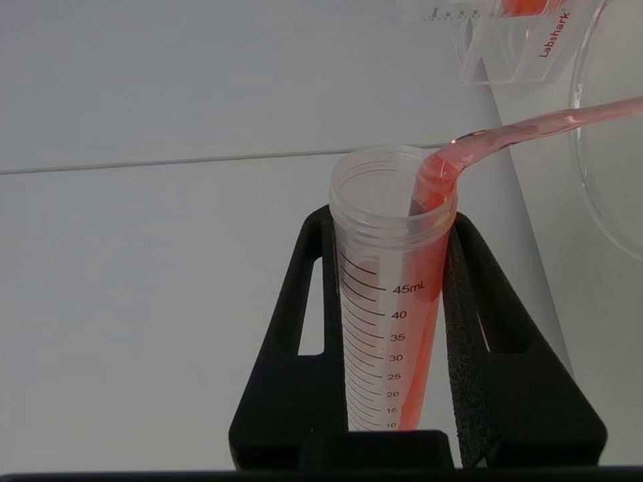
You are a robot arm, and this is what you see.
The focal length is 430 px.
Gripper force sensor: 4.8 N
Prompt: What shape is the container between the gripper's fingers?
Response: A long, narrow cylinder

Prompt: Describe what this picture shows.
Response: A black gripper holds a clear plastic tube with volume markings while a pinkish-red, see-through pipette sticks out of its open top.

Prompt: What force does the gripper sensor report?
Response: 4.8 N

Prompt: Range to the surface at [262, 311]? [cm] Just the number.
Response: 38.0

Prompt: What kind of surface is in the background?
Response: There is a plain, light grey surface with a thin seam running across it.

